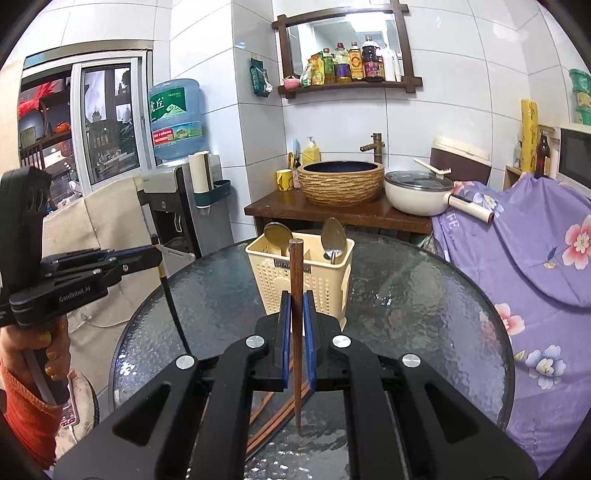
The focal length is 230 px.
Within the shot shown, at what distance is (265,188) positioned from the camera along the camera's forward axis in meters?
1.161

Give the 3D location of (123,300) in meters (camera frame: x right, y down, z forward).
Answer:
(-0.908, 0.328, 0.921)

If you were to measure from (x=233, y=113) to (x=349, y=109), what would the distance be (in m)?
0.599

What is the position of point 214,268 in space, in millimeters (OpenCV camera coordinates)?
(-216, 80, 579)

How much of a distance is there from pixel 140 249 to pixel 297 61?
135.0 centimetres

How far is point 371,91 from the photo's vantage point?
950 millimetres

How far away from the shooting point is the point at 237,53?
77.1cm

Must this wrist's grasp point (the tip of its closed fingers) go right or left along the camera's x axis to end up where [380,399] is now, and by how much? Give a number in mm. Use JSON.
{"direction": "right", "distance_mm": 23}

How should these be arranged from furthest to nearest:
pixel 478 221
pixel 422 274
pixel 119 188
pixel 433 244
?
pixel 119 188 → pixel 433 244 → pixel 478 221 → pixel 422 274

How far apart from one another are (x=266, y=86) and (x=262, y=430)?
1.214 metres

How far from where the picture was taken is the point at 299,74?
42.00 inches

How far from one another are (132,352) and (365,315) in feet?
1.491

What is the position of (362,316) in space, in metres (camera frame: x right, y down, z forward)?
(0.121, 0.143, 0.382)

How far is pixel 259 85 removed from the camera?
0.902 m

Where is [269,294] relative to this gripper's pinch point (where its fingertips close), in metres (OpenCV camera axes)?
(-0.041, 0.052, 0.218)

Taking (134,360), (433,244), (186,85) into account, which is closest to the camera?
(134,360)

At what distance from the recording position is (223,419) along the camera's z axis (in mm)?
43

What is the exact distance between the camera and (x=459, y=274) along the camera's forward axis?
17.19 inches

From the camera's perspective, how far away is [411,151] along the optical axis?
100.3cm

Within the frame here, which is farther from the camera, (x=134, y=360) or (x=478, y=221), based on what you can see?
(x=478, y=221)

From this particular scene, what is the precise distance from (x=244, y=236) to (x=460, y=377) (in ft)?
3.680

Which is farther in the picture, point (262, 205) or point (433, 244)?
point (262, 205)

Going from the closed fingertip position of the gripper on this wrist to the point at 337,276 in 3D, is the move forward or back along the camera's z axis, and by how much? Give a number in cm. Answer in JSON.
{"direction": "forward", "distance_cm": 14.3}

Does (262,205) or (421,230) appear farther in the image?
(262,205)

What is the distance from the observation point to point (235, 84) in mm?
827

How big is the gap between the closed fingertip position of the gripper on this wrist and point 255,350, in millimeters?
58

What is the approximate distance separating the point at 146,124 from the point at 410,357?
138.6 centimetres
